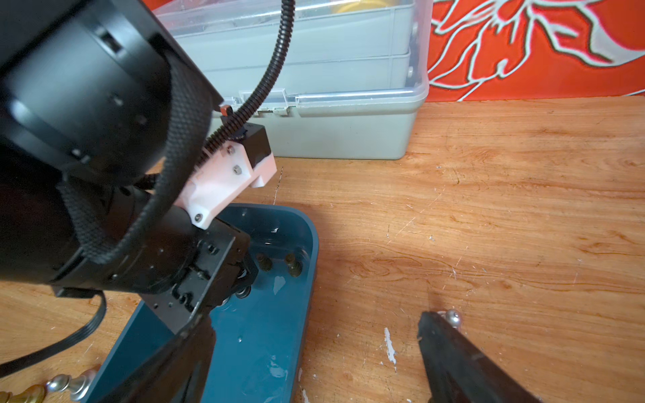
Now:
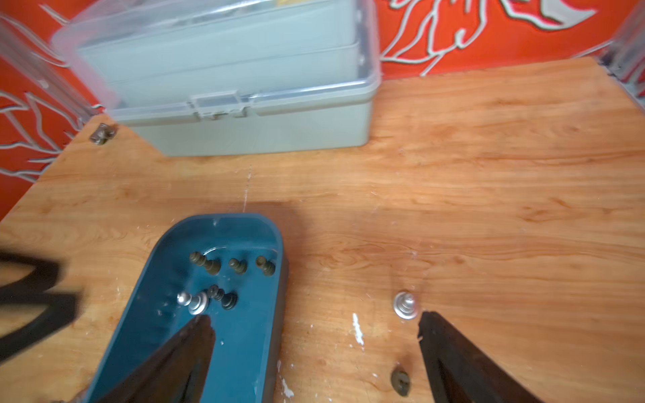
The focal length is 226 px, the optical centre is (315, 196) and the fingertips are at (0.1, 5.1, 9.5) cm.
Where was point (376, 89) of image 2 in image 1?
[422, 100]
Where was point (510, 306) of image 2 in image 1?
[569, 343]
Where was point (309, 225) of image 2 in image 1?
[339, 231]
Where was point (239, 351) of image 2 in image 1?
[258, 350]
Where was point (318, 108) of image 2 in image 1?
[361, 114]
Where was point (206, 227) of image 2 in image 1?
[234, 217]
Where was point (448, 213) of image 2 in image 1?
[492, 235]
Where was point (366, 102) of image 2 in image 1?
[410, 112]
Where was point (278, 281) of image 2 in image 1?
[313, 277]
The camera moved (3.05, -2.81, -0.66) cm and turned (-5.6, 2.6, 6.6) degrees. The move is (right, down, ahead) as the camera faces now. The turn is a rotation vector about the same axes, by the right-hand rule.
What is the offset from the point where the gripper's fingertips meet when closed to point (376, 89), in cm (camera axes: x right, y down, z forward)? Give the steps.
Match in image 1: (422, 100)
Lens distortion: small
With the camera's turn undone = (422, 100) rotated by (5.6, -2.6, -6.6) degrees = (401, 63)
Parallax in y = 63 - 89 = -26 px
Pixels from centre = 63 - 196 = -133 px
Depth = (focal length * move down - pixels from centre * move ahead) / parallax = (226 * (-2.81) - (-133) * (-0.66)) / (-26) = (-635.06 - 87.78) / (-26) = -722.84 / (-26) = 27.8 cm
Right of the camera: about 7.5 cm
Down from the camera: about -12.3 cm
From the fingertips = (right, down, depth) - fingertips = (7.5, -12.3, 27.8) - (0.1, 5.1, 9.5) = (7.4, -17.4, 18.3) cm
Between the fingers? no
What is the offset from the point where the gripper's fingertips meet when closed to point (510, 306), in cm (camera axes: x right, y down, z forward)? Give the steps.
Match in image 1: (569, 343)
Lens distortion: small
With the camera's turn undone = (569, 343) rotated by (5.6, -2.6, -6.6) degrees = (548, 281)
Parallax in x = 548 - 510 = 38 px
Pixels from centre = 548 - 315 = 233 px
Depth = (focal length * move right - pixels from centre * move ahead) / parallax = (226 * 3.05 - 233 * (-0.66)) / 38 = (689.3 - (-153.78)) / 38 = 843.08 / 38 = 22.2 cm
Right of the camera: about 19.2 cm
Down from the camera: about 10.1 cm
From the fingertips = (right, down, depth) - fingertips = (19.2, 10.1, 22.2) - (0.1, 5.1, 9.5) = (19.1, 5.0, 12.7) cm
Between the fingers? no
